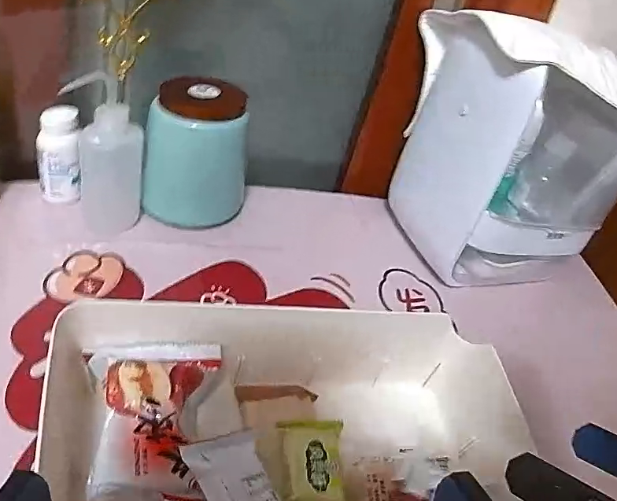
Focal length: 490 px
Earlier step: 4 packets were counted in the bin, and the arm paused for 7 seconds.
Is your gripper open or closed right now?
It's open.
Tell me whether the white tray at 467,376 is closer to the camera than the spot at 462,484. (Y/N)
N.
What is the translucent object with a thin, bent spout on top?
It is a plastic squeeze bottle.
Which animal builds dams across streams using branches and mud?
The beaver
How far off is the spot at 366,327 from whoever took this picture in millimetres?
345 mm.
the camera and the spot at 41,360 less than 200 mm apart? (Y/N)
N.
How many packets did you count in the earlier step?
4 packets
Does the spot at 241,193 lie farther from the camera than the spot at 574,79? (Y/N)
Y.
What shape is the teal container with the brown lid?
It is roughly cylindrical with rounded edges.
